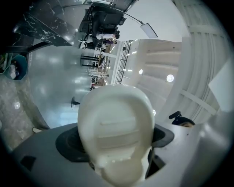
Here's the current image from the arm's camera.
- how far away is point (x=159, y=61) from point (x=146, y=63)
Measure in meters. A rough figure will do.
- Around 1.8 m.
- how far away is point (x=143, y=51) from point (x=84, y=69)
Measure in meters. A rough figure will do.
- Around 7.3 m.
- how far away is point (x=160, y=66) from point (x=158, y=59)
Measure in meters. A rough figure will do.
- Around 1.0 m.
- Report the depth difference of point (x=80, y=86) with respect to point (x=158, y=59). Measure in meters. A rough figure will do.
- Around -2.4 m.
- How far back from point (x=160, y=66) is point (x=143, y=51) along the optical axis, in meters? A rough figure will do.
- Around 1.1 m.
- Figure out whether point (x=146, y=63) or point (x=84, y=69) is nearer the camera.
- Point (x=84, y=69).
